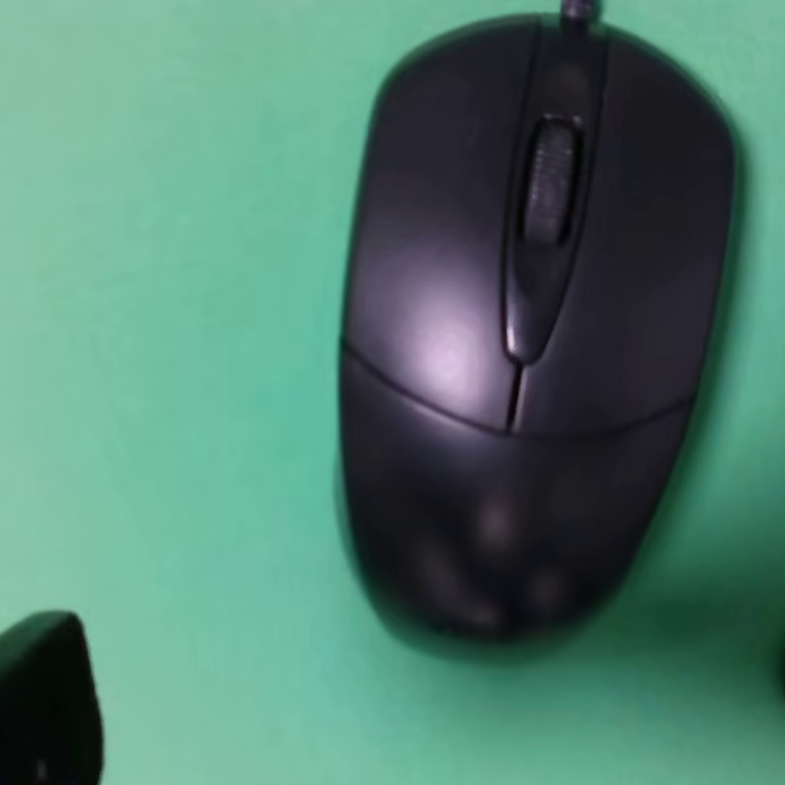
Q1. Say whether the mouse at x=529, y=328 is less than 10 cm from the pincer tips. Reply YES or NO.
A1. YES

